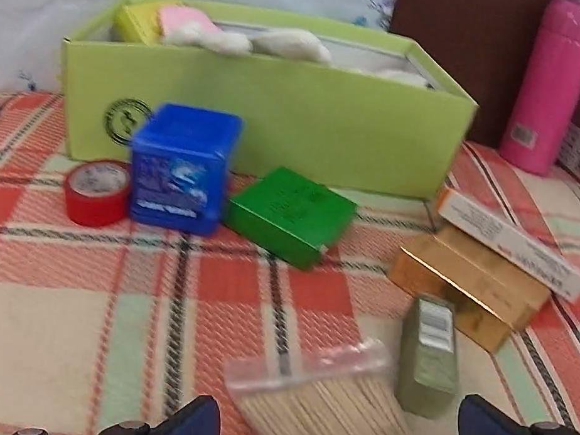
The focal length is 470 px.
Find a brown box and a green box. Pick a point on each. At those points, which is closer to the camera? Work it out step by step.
Brown box: pixel (493, 295), depth ~ 26.1 cm
Green box: pixel (339, 128), depth ~ 29.9 cm
Depths: 26.1 < 29.9
Closer to the camera: brown box
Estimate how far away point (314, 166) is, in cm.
31.9
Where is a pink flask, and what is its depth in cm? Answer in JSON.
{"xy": [569, 29], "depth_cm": 37.4}
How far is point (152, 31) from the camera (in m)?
0.306
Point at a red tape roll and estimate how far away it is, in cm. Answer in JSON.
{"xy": [98, 187], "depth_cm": 24.1}
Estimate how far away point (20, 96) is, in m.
0.344
